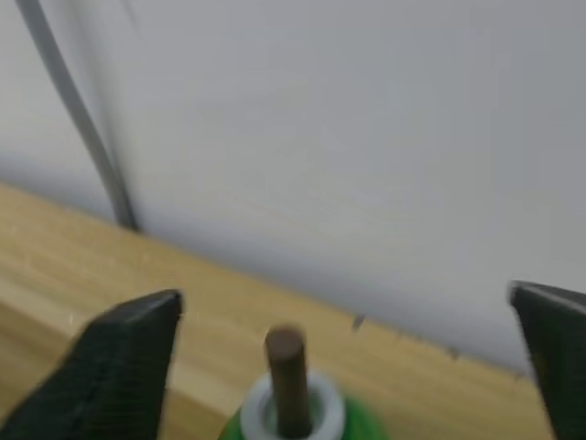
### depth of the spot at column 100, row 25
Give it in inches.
Approximately 7.7 in.

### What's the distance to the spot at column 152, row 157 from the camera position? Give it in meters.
Approximately 0.226 m.

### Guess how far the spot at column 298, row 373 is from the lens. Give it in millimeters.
Approximately 89 mm.

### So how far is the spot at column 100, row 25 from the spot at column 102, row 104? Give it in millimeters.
Approximately 38 mm.

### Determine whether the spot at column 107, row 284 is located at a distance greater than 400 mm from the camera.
No.

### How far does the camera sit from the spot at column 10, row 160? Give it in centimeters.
Approximately 29.2 cm.

